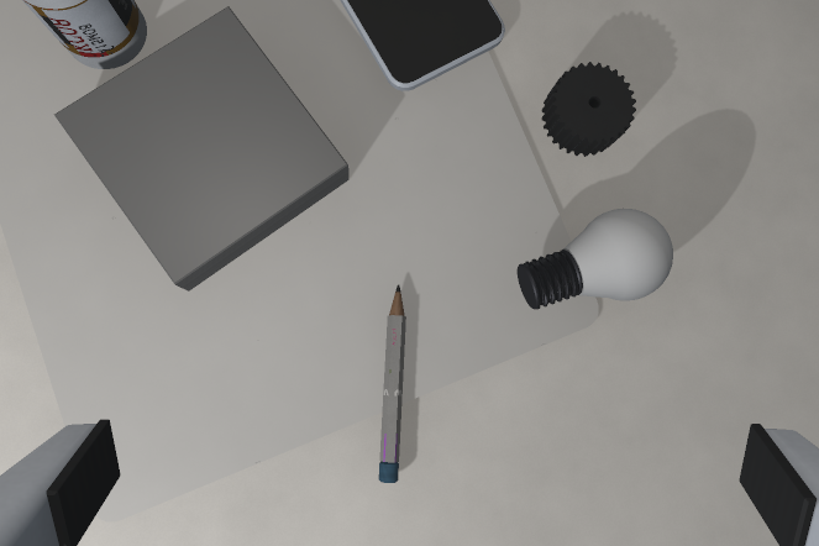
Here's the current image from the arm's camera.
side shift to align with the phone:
Left 0.008 metres
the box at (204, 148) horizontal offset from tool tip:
Left 0.113 metres
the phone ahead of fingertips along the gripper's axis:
0.338 metres
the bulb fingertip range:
0.265 metres
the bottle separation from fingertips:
0.310 metres
